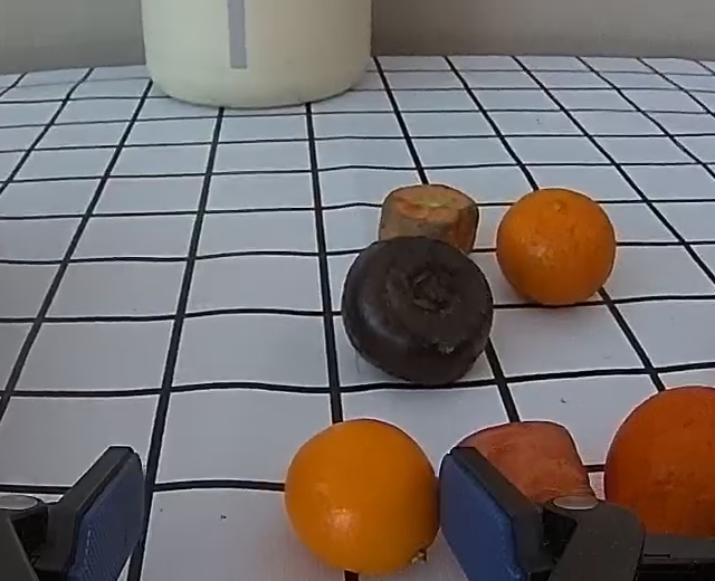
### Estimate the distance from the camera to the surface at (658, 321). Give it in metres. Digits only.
0.264

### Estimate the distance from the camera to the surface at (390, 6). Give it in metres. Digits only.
0.556

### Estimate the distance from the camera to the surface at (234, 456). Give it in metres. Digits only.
0.207

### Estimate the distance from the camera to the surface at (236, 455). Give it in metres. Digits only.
0.207

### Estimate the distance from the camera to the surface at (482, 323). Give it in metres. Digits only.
0.232

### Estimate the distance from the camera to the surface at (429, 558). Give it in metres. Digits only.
0.177

